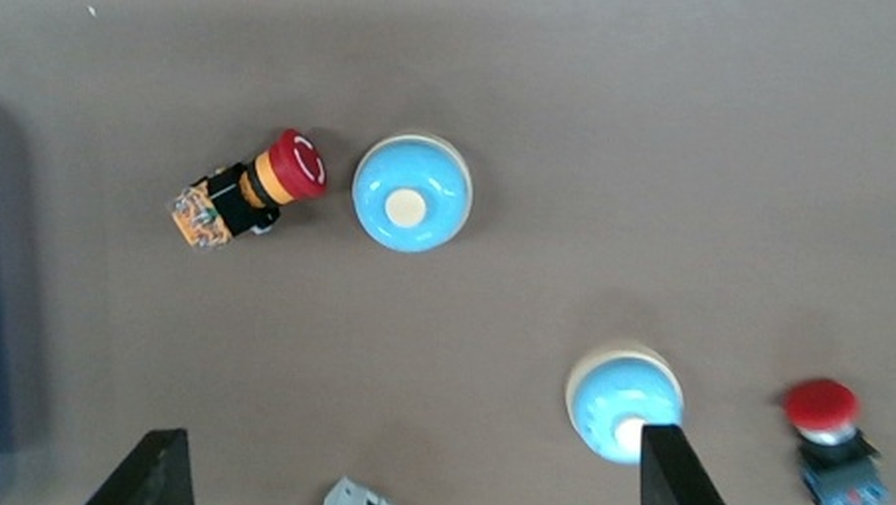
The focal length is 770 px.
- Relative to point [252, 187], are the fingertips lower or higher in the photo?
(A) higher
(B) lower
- B
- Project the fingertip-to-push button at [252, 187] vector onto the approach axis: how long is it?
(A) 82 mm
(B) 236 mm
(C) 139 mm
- B
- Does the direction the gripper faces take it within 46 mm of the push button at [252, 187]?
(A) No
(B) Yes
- A
